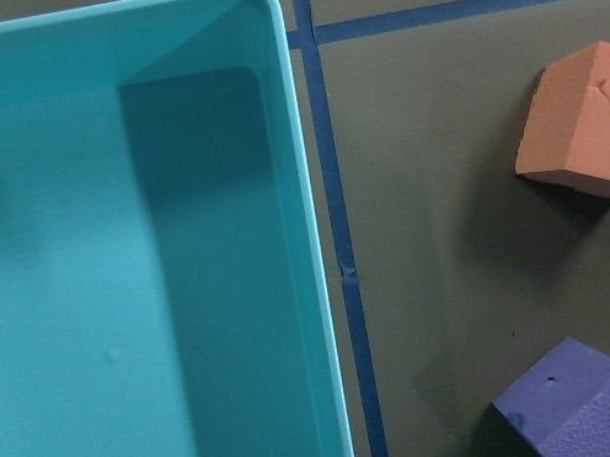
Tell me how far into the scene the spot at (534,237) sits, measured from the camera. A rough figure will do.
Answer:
34 centimetres.
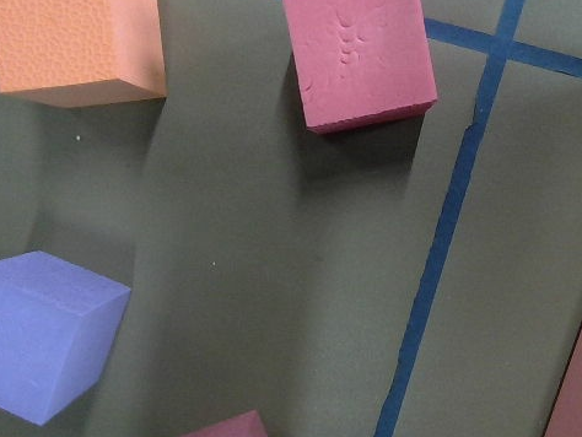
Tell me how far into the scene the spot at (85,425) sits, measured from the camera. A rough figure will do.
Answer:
35 centimetres.
